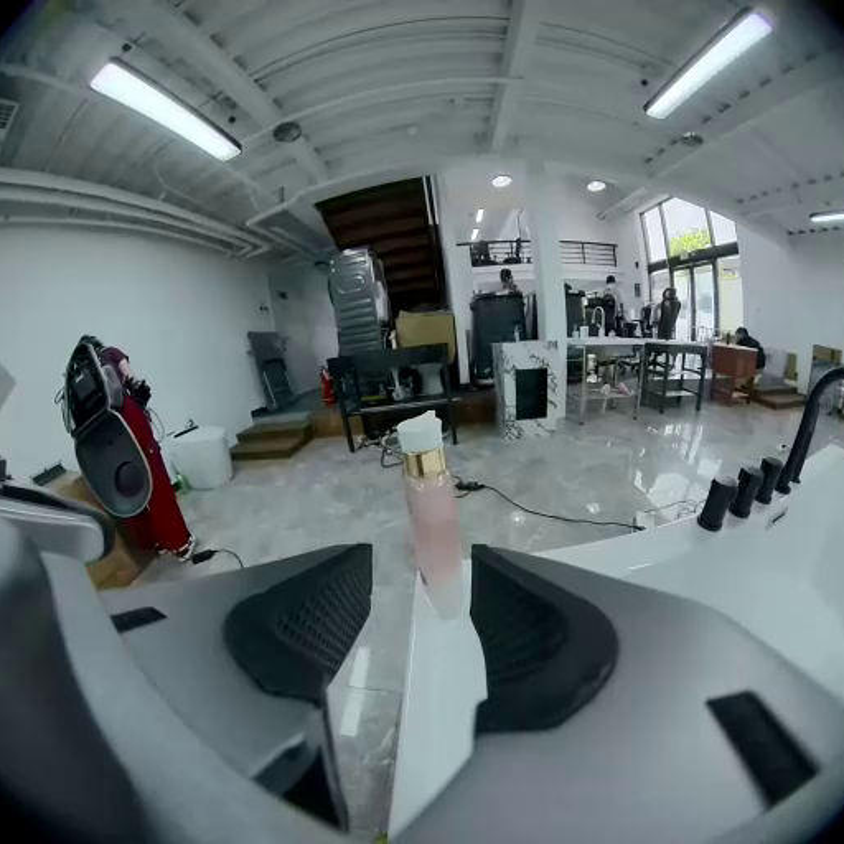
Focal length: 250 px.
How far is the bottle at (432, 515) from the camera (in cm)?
23.3
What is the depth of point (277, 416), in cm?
282.2
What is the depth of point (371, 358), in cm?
194.9
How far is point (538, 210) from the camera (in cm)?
176.8
